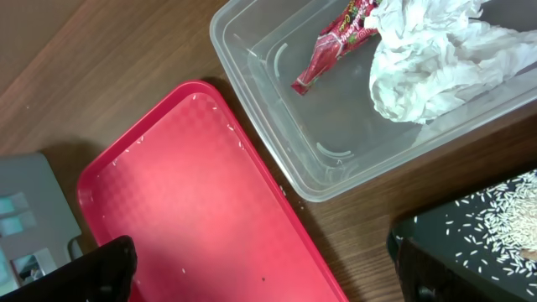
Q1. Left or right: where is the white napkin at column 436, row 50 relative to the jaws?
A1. I'm going with right.

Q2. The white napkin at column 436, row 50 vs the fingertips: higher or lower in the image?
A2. In the image, the white napkin at column 436, row 50 appears higher than the fingertips.

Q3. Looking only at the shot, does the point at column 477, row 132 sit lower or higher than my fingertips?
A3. The point at column 477, row 132 is higher in the shot.

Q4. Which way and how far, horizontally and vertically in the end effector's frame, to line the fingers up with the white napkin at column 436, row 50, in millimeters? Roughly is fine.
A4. You'd move 159 mm right and 51 mm up.

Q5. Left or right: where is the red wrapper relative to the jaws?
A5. I'm going with right.

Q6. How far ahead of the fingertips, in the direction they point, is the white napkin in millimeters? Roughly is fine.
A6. Around 198 mm forward.

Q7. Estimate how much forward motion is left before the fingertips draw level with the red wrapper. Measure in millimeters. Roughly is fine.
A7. Approximately 233 mm.

